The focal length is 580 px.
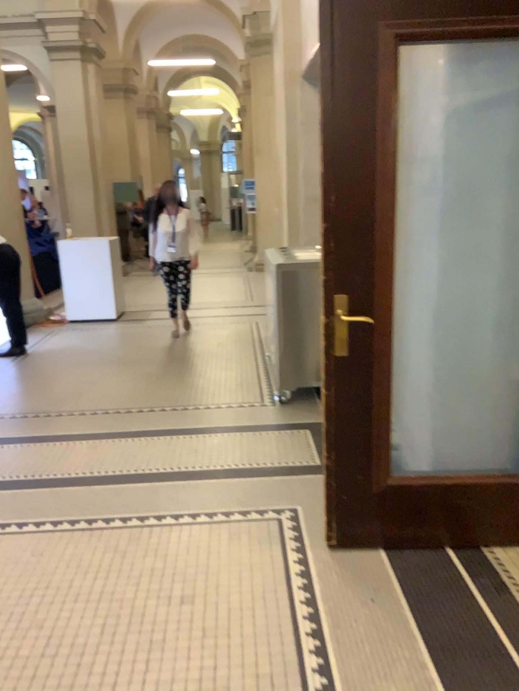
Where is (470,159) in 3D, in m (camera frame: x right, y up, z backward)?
(0.84, 0.71, -2.30)

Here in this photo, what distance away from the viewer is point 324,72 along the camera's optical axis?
2074 millimetres

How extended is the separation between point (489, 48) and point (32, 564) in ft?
8.86

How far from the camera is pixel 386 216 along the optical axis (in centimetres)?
209

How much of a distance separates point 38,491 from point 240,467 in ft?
3.46

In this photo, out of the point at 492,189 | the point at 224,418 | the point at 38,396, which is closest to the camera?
the point at 492,189

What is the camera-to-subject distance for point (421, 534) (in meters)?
2.42

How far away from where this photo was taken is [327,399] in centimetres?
232

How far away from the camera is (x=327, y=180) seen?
7.14ft

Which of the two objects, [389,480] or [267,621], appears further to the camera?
[389,480]

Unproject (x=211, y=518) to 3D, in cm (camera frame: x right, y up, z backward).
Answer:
(-22, -83, -268)

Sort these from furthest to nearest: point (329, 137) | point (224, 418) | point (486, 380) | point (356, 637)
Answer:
point (224, 418) → point (486, 380) → point (329, 137) → point (356, 637)

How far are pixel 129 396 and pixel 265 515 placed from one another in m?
1.96

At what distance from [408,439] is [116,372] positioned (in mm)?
2790

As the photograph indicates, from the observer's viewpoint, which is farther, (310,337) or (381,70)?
(310,337)

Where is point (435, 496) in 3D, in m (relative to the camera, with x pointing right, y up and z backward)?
(0.72, -0.65, -2.36)

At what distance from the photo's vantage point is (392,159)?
81.5 inches

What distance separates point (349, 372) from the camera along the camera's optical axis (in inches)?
88.8

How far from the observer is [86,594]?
219cm

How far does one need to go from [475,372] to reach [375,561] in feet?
2.94

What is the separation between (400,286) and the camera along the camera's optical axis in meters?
2.80

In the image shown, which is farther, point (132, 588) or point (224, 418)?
point (224, 418)

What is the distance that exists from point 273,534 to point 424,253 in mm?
1399
